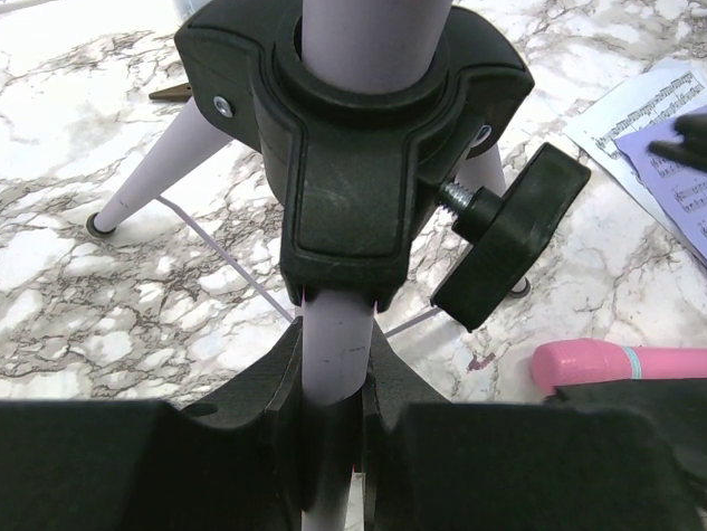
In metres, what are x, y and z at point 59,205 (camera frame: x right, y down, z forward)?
(-0.232, -0.047, 0.344)

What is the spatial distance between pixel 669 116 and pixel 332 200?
569mm

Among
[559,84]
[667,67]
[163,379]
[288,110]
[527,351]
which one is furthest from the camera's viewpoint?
[667,67]

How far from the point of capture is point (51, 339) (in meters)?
0.305

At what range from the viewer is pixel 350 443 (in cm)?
9.2

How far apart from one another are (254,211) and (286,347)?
0.271m

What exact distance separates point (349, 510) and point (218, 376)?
5.10 inches

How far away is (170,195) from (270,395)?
12.63 inches

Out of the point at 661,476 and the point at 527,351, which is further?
the point at 527,351

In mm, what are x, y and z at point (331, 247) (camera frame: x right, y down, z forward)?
(-3, -2, 60)

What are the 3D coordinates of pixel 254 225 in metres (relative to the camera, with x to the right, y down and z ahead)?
(-0.082, -0.033, 0.361)

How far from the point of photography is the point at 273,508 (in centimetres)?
6.8

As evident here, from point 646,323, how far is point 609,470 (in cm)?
42.3

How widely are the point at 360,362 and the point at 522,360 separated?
30.3 centimetres

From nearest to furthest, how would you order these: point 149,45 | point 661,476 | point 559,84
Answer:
point 661,476 → point 149,45 → point 559,84

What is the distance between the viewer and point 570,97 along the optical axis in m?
0.471

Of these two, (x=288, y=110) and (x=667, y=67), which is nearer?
(x=288, y=110)

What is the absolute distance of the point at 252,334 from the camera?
0.326m

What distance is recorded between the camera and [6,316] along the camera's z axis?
0.306 meters

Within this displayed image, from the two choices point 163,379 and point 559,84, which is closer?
point 163,379

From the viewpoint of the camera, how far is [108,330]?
0.313 metres

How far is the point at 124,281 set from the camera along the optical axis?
0.328m

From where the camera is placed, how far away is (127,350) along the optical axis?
12.19 inches
